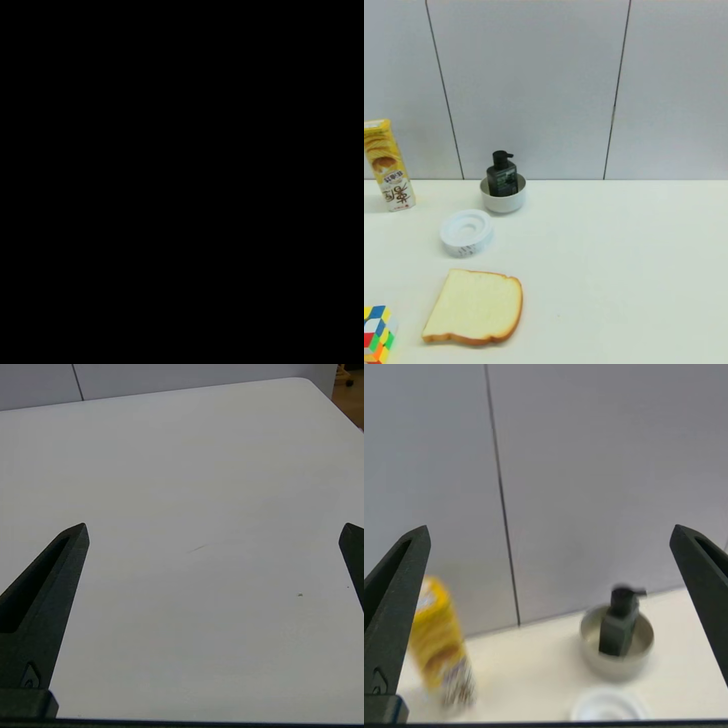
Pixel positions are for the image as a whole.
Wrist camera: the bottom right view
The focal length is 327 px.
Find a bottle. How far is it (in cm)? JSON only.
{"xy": [619, 623], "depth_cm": 46.0}
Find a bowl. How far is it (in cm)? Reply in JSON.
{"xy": [618, 662], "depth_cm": 48.4}
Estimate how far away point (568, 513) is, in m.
0.491
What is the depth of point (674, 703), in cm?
46.8
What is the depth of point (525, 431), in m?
0.402
